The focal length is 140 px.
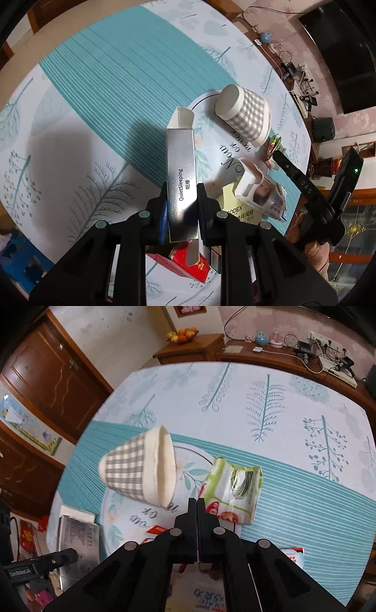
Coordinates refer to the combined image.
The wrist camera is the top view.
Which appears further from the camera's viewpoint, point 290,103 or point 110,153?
point 290,103

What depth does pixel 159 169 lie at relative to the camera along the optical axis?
0.17m

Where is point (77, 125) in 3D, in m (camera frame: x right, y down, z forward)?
(-0.122, -0.027, 0.131)

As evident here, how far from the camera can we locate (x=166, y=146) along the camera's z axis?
4.29 inches

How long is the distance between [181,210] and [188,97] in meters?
0.15

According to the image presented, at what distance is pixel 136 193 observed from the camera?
0.15 metres

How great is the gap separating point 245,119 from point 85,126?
19.4 cm

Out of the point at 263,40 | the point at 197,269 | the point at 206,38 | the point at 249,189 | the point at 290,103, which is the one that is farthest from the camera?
the point at 263,40

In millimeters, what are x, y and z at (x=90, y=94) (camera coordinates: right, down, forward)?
(-113, -66, 140)

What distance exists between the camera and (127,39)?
16.3 cm

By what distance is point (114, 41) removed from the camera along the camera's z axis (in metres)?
0.15

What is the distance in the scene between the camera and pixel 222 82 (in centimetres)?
22.3

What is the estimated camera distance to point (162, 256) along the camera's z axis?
0.11m

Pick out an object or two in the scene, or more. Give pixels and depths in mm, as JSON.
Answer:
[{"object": "red packet", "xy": [201, 272], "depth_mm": 132}, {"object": "grey checked fabric basket", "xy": [244, 114], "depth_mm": 168}, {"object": "yellow carton", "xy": [239, 207], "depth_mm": 177}]

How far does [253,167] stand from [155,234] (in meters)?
0.16

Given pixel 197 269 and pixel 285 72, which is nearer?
pixel 197 269

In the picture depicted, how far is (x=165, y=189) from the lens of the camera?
10.8cm

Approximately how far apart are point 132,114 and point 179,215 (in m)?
0.12
